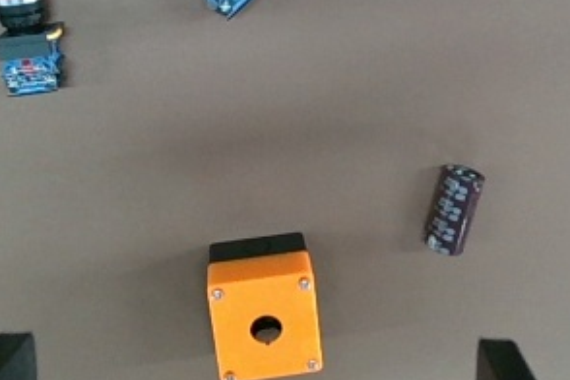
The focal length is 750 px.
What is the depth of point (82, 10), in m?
0.504
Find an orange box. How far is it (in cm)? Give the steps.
Position in the image: (262, 309)
Opposite edges: (255, 238), (272, 379)
Apparent size = sqrt((272 - 255)**2 + (379 - 238)**2) = 142 px
Physical size ~ 9.9 cm
Depth = focal length * physical size / apparent size = 750 * 9.9 / 142 = 52.3 cm
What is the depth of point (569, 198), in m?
0.583
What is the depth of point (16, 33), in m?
0.487
